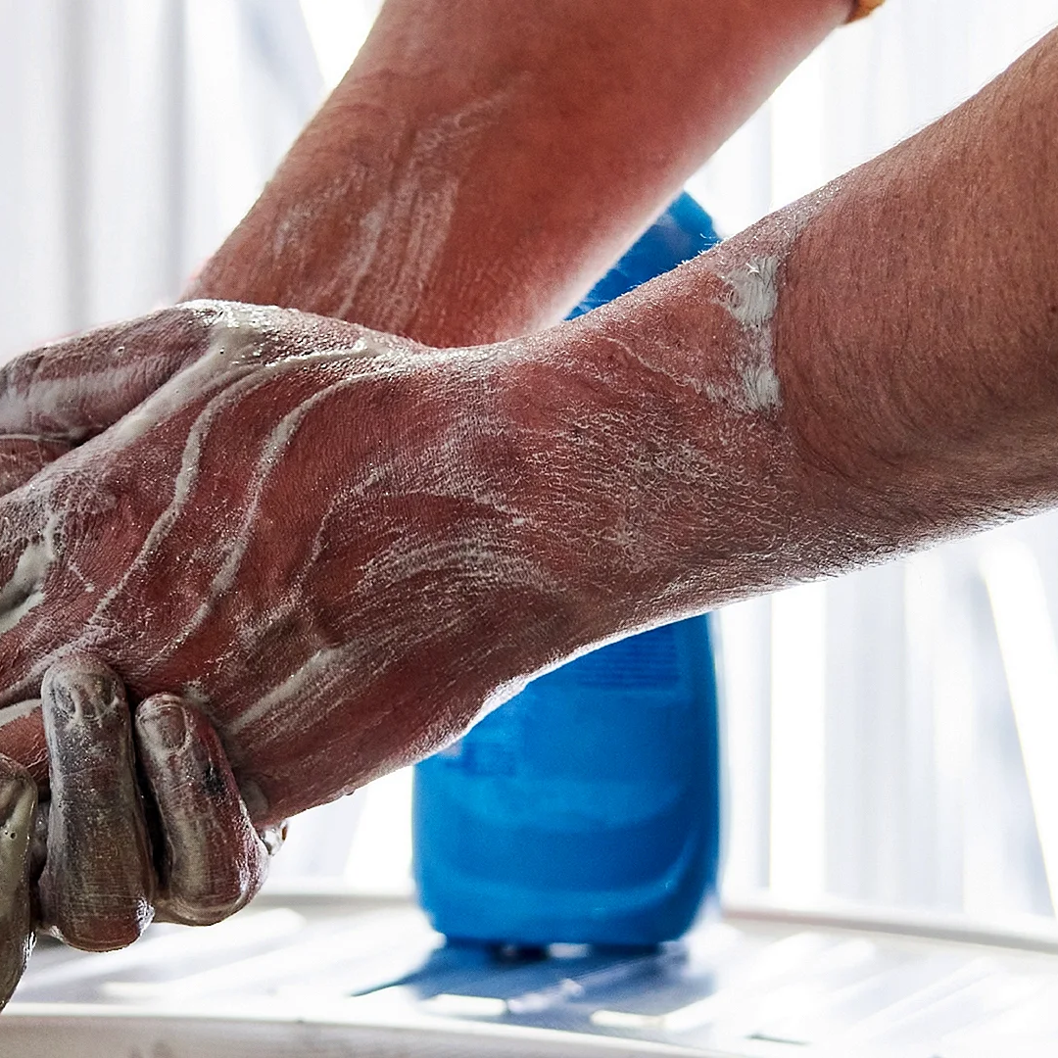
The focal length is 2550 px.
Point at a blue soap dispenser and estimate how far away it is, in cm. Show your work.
Position in the image: (584, 765)
Edge pixels: (544, 945), (707, 216)
Apparent size = √((707 - 544)² + (945 - 216)²) = 747 px
Real size ≈ 19.5 cm
Depth = focal length × real size / apparent size = 2550 × 19.5 / 747 = 66.6 cm
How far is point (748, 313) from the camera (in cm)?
48.7
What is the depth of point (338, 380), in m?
0.530
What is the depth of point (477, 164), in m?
0.683
